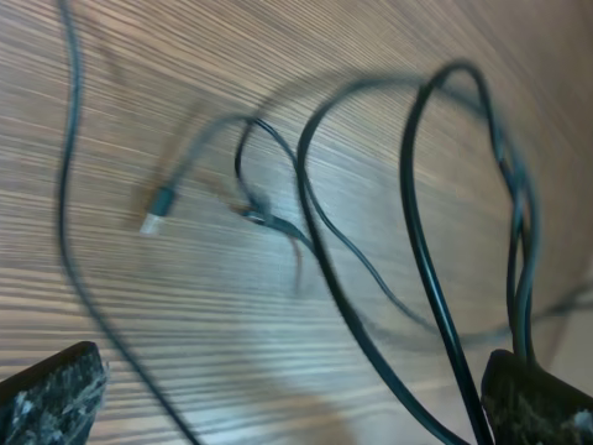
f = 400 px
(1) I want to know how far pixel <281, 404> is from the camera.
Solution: 34.9 cm
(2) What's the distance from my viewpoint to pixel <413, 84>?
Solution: 34.0 cm
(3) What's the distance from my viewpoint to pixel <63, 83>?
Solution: 19.3 cm
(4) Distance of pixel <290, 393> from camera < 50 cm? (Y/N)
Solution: Y
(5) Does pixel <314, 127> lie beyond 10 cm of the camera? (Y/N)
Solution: Y
